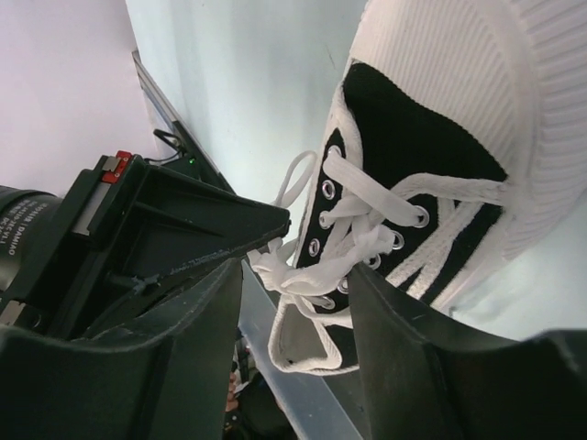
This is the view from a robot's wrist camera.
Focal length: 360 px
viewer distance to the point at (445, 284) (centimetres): 14.5
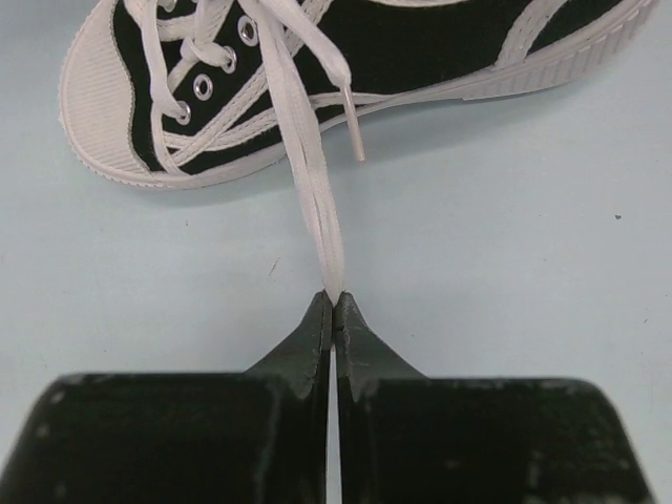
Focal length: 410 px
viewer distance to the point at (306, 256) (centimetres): 20.5
